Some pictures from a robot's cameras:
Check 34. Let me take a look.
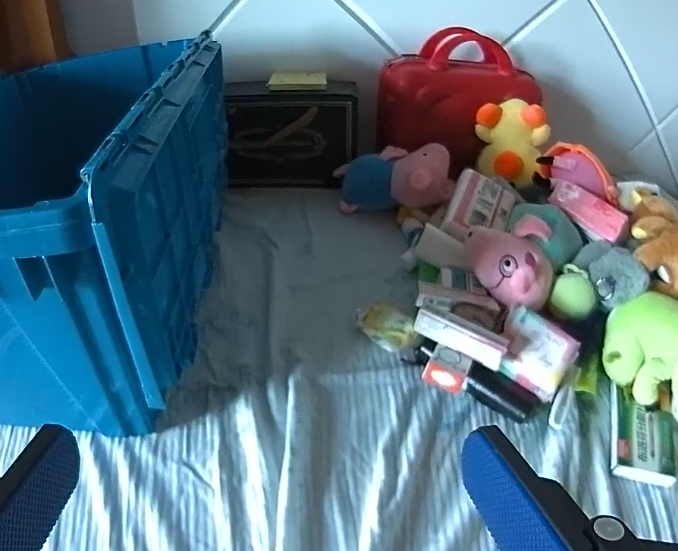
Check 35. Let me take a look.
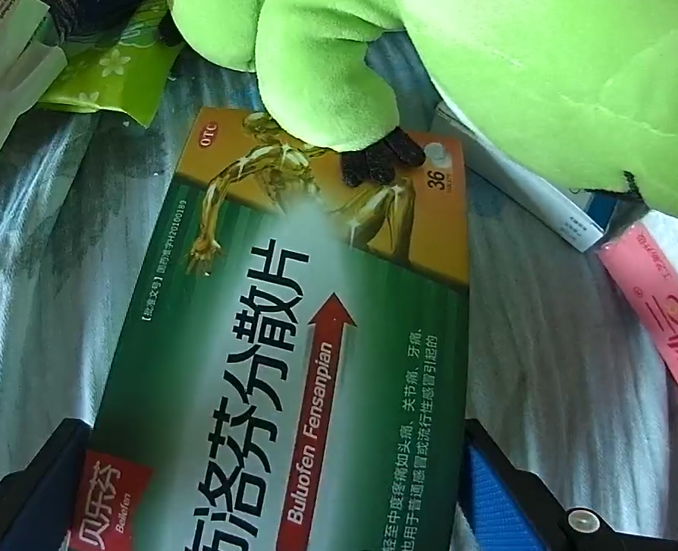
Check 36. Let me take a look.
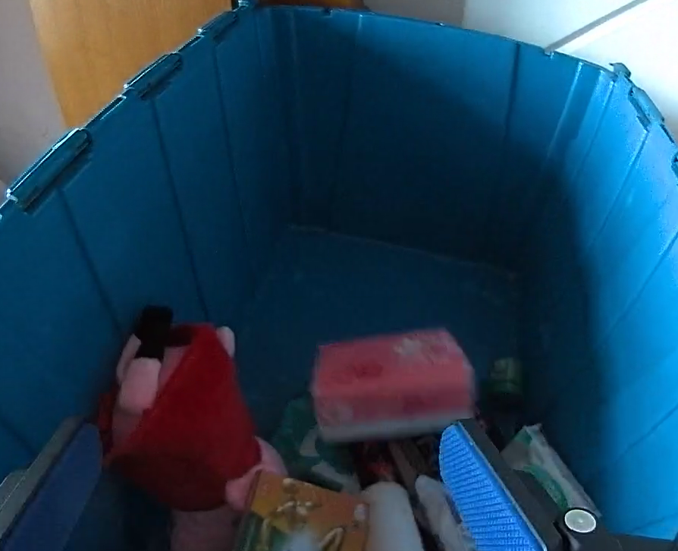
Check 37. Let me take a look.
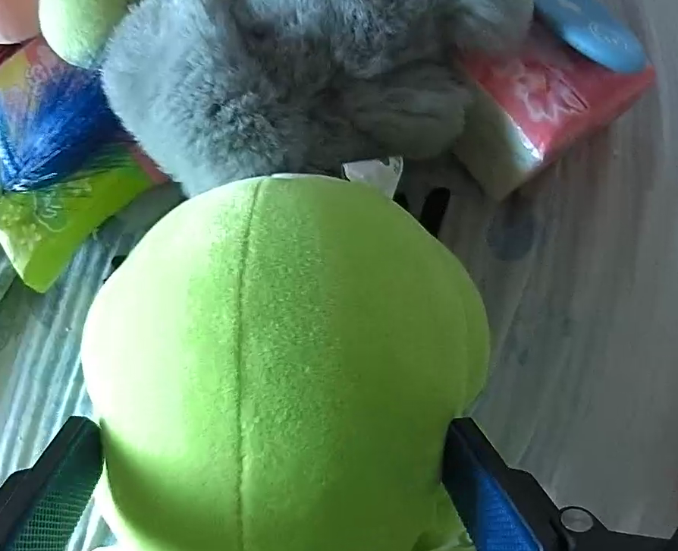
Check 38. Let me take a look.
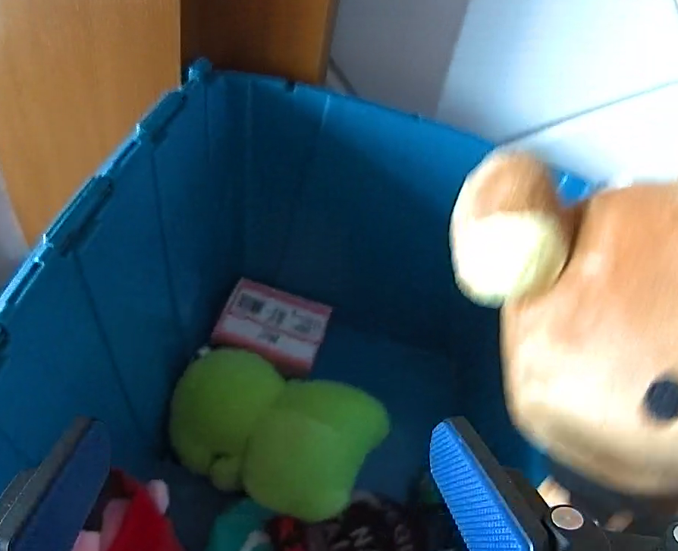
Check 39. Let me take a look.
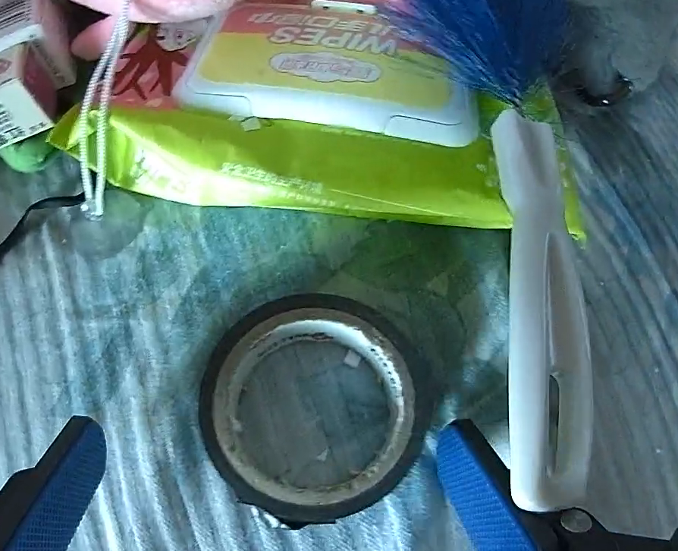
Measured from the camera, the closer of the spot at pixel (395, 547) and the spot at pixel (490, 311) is the spot at pixel (395, 547).
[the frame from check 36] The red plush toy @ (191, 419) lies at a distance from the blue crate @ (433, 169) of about 39.6cm.
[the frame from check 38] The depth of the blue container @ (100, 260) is 25.9cm.
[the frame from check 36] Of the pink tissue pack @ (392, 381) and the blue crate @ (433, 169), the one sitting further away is the blue crate.
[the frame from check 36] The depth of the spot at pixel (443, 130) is 49.1cm.
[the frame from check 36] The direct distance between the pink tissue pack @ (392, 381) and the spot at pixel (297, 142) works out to 32.0cm.
